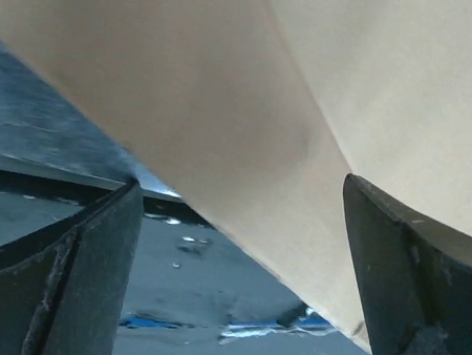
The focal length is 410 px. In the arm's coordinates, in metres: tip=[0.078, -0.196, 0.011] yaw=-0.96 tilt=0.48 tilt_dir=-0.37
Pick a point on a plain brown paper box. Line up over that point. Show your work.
Plain brown paper box: pixel (272, 38)
Going straight down, the gripper lands at: (233, 178)
Offset right in the picture ≈ 0.014 m
Offset up in the picture ≈ 0.053 m
Picture right, in the arm's axes = (cos(yaw), sin(yaw)) = (cos(-0.96), sin(-0.96)) = (0.574, -0.819)
Picture up, in the arm's axes = (-sin(yaw), cos(yaw)) = (0.819, 0.574)
Move = offset right * picture right + offset up * picture up = 0.014 * (0.574, -0.819) + 0.053 * (0.819, 0.574) = (0.051, 0.019) m
New position = tip + move = (0.078, -0.196) + (0.051, 0.019) = (0.129, -0.177) m
Length of the move = sqrt(0.051^2 + 0.019^2) = 0.054 m
Lined up before the move (within 0.02 m)? 0.054 >= 0.02, so no
